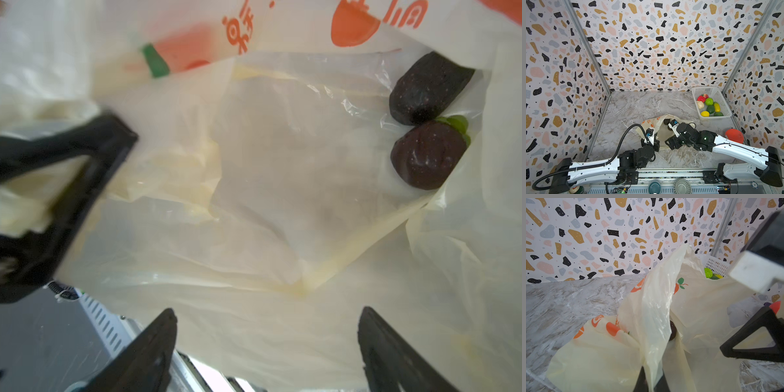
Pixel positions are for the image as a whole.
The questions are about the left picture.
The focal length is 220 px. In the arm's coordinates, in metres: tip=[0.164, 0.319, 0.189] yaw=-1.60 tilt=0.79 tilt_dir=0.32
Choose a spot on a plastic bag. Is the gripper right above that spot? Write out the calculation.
Plastic bag: at (298, 190)
Where the gripper would land: (314, 281)
Offset right in the picture ≈ -0.013 m
Offset up in the picture ≈ 0.101 m
Picture right, in the arm's axes = (cos(yaw), sin(yaw)) = (cos(-1.60), sin(-1.60)) = (-0.029, -1.000)
Picture up, in the arm's axes = (-sin(yaw), cos(yaw)) = (1.000, -0.029)
Move = offset right · picture right + offset up · picture up = -0.013 · (-0.029, -1.000) + 0.101 · (1.000, -0.029) = (0.101, 0.010) m
Goal = tip + move = (0.164, 0.319) + (0.101, 0.010) = (0.265, 0.329) m
Distance to move = √(0.101² + 0.010²) = 0.101 m
Lined up (within 0.02 m)? 0.101 ≥ 0.02, so no
